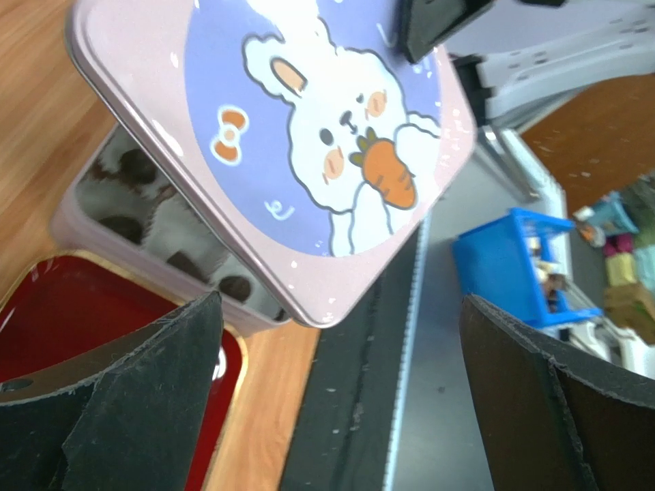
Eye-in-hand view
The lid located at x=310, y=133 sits 21.7 cm from the camera.
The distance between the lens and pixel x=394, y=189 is 25.3 cm.
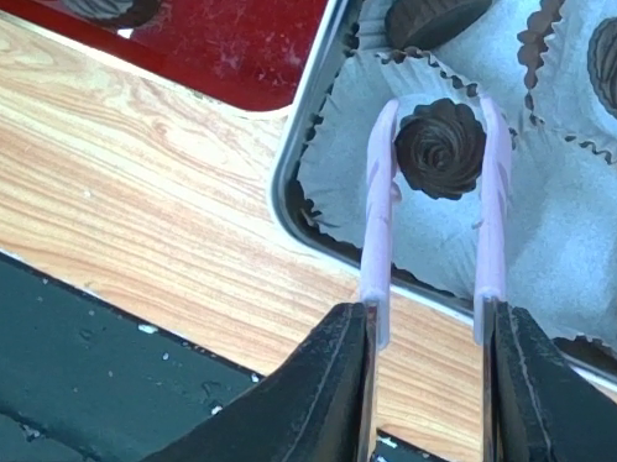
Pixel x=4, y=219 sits 34.6 cm from the camera.
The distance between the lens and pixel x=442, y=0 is 25.6 cm.
